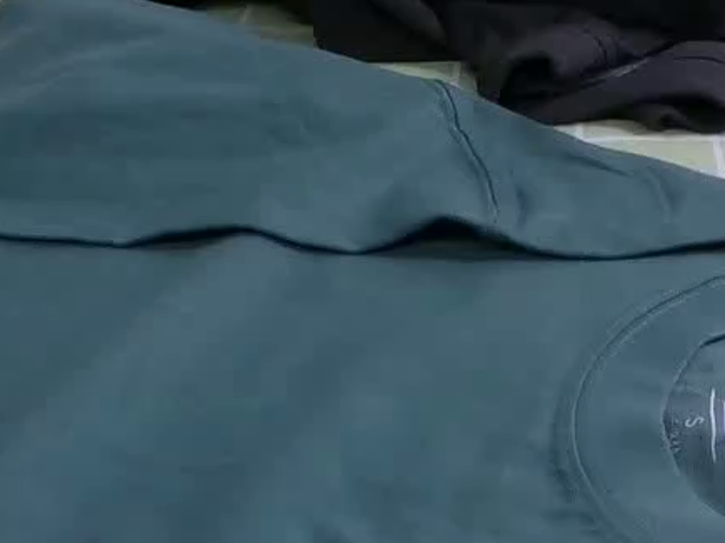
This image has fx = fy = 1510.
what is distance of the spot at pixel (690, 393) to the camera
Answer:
Close to 39.8 centimetres.
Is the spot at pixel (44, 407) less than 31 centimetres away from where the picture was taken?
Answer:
no
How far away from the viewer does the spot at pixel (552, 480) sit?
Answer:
37.3 centimetres, roughly.
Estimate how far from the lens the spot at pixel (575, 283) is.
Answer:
That's 45.4 centimetres.
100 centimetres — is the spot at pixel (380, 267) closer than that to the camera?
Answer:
yes
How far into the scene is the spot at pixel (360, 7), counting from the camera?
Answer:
I'd estimate 60.3 centimetres.
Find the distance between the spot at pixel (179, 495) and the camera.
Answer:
38.1 centimetres.
